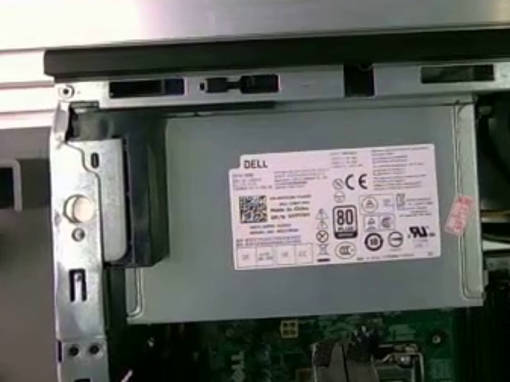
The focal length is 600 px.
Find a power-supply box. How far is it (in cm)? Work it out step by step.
Pixel: (307, 206)
Endpoints: (169, 219), (475, 202)
Apparent size = √((475 − 169)² + (219 − 202)²) = 306 px
True size ≈ 11.4 cm
Depth = focal length × true size / apparent size = 600 × 11.4 / 306 = 22.4 cm
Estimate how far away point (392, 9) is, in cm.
38.4
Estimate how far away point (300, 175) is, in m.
0.223
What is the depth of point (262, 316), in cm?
22.2
